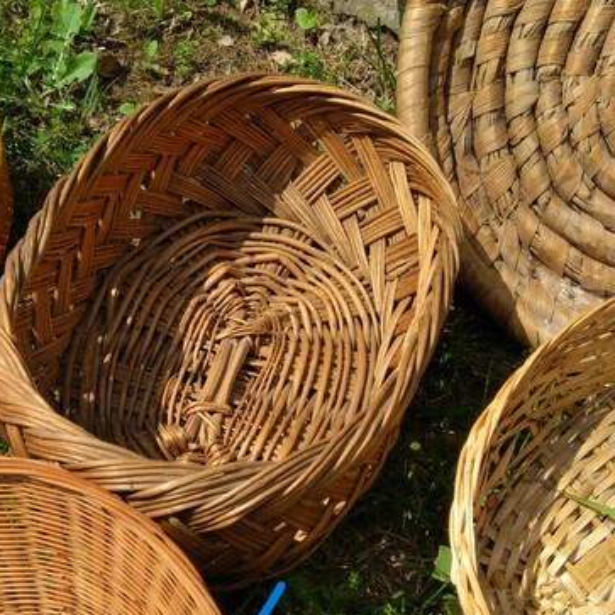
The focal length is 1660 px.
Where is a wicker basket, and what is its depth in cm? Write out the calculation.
Position in the image: (226, 314)
Opposite edges: (119, 492), (363, 105)
Apparent size = √((363 − 119)² + (492 − 105)²) = 457 px
Actual size ≈ 30.0 cm
Depth = focal length × actual size ÷ apparent size = 1660 × 30.0 ÷ 457 = 109.0 cm
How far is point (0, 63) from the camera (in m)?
1.242
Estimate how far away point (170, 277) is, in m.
1.129
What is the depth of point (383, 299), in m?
1.100
